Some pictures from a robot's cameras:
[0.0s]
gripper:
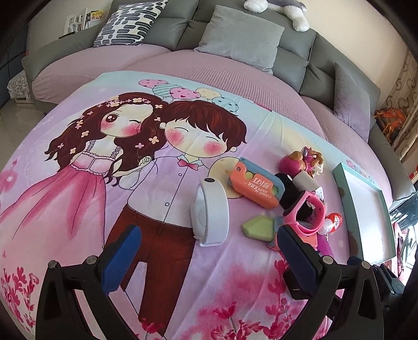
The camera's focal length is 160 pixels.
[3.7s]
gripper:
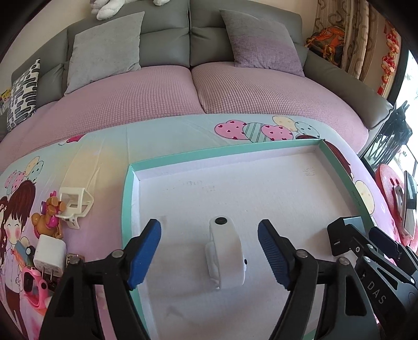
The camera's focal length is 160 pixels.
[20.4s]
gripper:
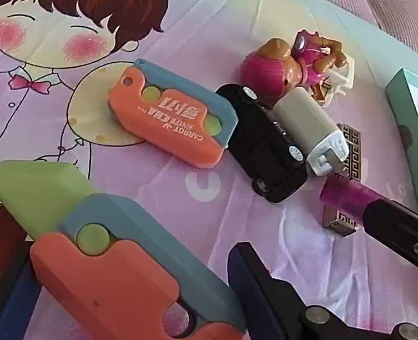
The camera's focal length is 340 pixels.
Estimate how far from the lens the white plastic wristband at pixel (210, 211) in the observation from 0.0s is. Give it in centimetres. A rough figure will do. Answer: 12
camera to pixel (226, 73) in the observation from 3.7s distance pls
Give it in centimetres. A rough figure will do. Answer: 48
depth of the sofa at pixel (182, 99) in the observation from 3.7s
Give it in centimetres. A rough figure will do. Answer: 37
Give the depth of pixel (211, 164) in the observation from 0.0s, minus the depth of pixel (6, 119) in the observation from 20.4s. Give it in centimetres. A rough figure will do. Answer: 5
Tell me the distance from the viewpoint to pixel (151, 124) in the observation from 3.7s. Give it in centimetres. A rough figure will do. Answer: 27
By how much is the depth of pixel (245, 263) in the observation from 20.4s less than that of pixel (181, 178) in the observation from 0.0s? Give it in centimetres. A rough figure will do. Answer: 8
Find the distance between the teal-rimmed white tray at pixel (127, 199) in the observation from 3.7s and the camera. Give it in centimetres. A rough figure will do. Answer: 15
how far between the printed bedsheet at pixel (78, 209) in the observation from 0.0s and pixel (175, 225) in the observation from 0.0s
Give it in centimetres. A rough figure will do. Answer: 11
